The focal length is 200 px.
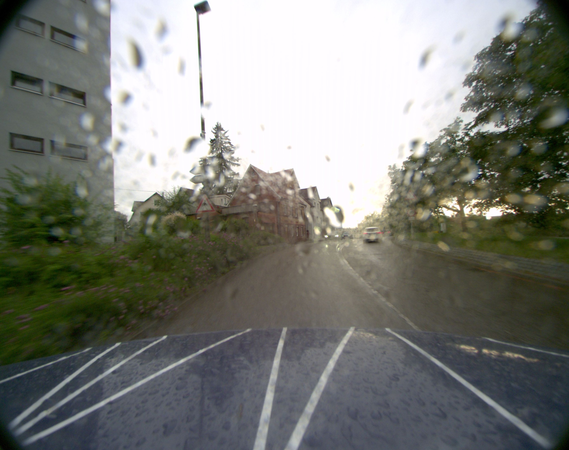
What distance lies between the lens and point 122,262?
4583 millimetres

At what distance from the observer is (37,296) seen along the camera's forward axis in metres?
3.16

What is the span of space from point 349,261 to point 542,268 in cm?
566

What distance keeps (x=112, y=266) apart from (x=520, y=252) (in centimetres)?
1226

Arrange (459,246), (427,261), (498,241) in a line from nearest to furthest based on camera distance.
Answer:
(427,261), (459,246), (498,241)

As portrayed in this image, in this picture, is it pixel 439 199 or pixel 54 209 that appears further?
pixel 439 199

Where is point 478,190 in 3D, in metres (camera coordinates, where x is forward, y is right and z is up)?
(10.03, 9.65, 1.86)

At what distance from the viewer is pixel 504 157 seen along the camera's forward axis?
395 inches

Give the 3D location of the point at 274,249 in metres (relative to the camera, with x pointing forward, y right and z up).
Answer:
(14.16, -0.78, -1.58)

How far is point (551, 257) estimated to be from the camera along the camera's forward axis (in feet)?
21.2

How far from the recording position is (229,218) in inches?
877

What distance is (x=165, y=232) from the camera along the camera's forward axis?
12828 mm

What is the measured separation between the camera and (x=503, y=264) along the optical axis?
244 inches

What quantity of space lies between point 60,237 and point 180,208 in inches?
867

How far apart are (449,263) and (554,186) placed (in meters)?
5.63

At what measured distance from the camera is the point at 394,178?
778 inches

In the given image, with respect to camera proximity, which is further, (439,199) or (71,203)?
(439,199)

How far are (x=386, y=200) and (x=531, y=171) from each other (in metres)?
20.5

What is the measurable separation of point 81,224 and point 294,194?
26627mm

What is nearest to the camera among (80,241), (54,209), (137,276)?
(137,276)

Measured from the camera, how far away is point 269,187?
1032 inches

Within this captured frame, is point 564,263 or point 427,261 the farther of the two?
point 427,261

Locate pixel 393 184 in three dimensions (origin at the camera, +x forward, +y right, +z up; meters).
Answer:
(18.90, 10.16, 4.06)
